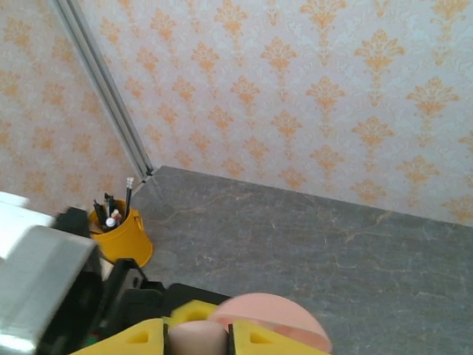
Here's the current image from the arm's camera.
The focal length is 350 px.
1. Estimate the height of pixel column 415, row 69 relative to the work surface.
roughly 25.9cm
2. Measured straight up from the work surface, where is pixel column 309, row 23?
roughly 32.6cm
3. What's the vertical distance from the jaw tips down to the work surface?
roughly 41.3cm
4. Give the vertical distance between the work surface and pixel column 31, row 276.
roughly 43.4cm
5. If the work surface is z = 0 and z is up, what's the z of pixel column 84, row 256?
roughly 42.7cm
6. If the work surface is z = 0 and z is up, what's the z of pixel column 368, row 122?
roughly 17.5cm
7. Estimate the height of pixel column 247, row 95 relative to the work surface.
roughly 21.1cm
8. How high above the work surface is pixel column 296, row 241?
roughly 0.0cm
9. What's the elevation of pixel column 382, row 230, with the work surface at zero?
roughly 0.0cm
